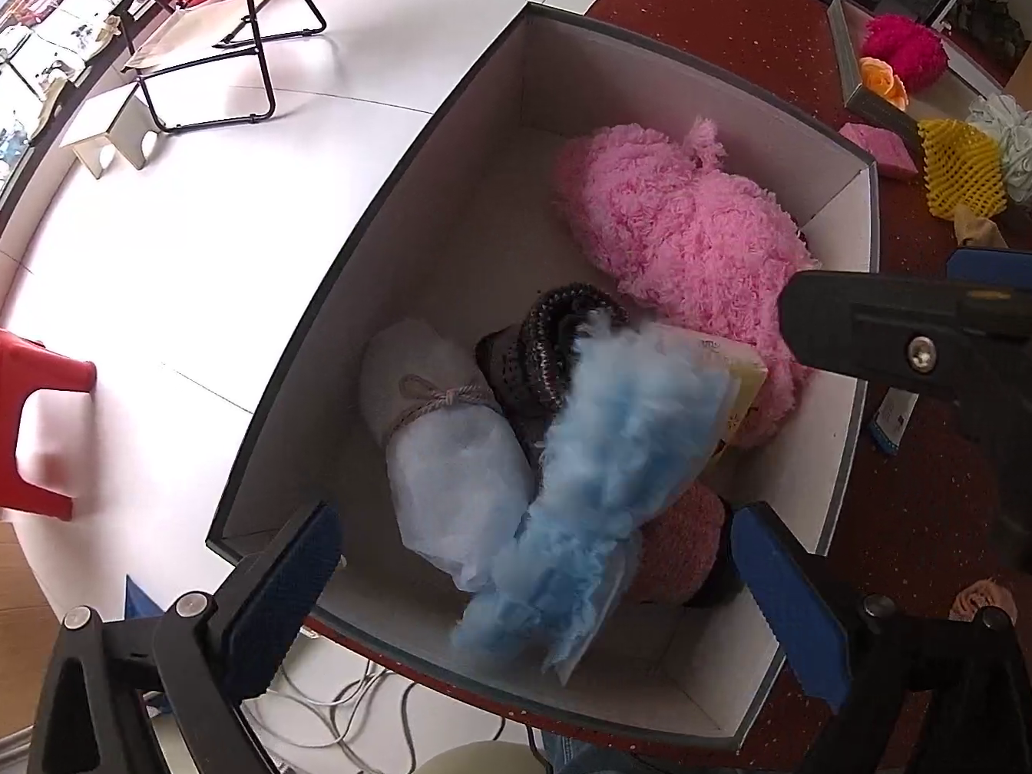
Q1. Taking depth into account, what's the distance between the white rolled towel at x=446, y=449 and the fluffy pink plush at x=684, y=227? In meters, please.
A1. 0.14

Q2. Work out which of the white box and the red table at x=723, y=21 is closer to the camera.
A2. white box

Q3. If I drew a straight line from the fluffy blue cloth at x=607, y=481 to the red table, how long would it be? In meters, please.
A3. 0.44

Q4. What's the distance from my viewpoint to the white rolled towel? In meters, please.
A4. 0.16

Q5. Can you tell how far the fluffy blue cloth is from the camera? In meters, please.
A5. 0.13

